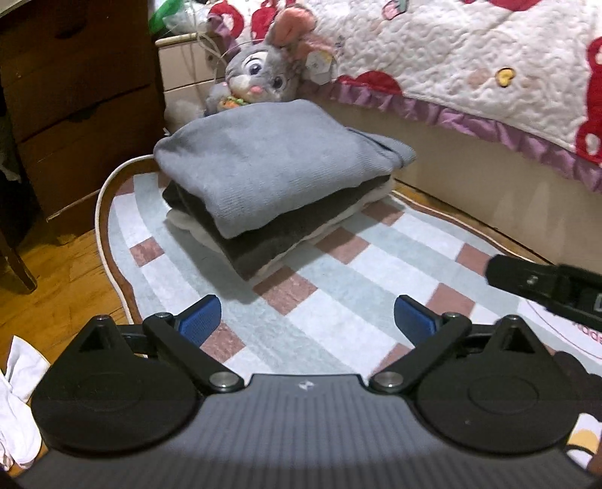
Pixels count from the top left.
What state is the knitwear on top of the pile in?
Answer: Folded, lying flat
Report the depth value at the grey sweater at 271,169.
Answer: 341 millimeters
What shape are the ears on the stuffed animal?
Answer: They are long and rounded, like a rabbit's.
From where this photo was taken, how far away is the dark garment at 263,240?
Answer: 359 millimeters
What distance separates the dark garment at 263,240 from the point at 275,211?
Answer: 46 millimeters
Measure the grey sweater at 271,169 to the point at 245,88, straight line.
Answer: 407 millimeters
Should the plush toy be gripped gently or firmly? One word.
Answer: Gently
